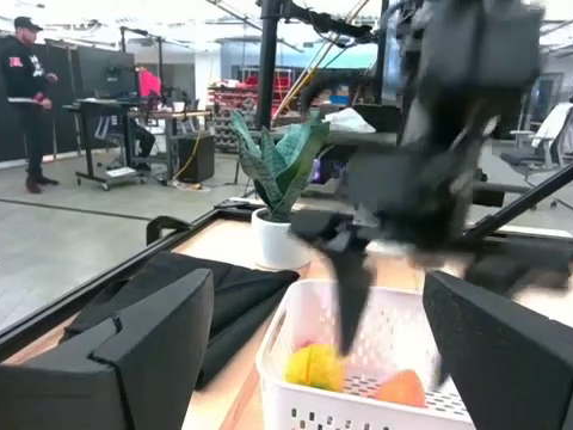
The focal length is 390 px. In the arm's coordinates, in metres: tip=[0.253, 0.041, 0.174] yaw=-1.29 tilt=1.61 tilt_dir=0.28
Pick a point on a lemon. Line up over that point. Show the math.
Lemon: pixel (310, 366)
Going straight down, the gripper lands: below the image
Gap right in the image ≈ 0.018 m
Gap up in the image ≈ 0.180 m
Image right, in the arm's axes = (cos(yaw), sin(yaw)) = (cos(-1.29), sin(-1.29)) = (0.277, -0.961)
Image up, in the arm's axes = (-sin(yaw), cos(yaw)) = (0.961, 0.277)
Move = gap right · image right + gap up · image up = 0.018 · (0.277, -0.961) + 0.180 · (0.961, 0.277) = (0.178, 0.033) m
Goal = tip + move = (0.253, 0.041) + (0.178, 0.033) = (0.431, 0.074) m
Length of the move = √(0.178² + 0.033²) = 0.181 m
Lined up to begin with (within 0.02 m)? 0.181 ≥ 0.02, so no
